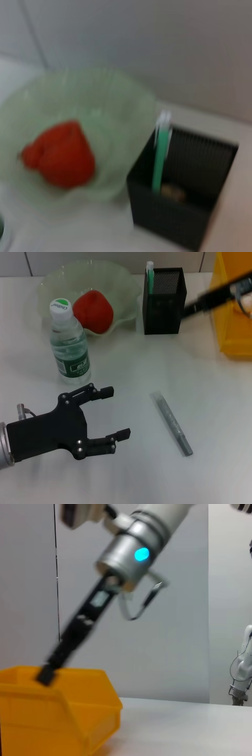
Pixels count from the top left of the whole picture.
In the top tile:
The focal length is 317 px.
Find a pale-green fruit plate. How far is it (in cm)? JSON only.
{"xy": [73, 95], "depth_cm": 45.4}
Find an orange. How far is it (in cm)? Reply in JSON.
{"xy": [60, 155], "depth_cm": 35.0}
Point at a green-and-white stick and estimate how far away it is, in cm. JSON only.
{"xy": [160, 152], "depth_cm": 29.4}
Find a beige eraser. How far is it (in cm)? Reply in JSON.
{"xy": [173, 192], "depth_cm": 35.5}
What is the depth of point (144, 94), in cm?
39.8
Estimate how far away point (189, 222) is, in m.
0.27
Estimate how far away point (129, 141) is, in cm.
40.8
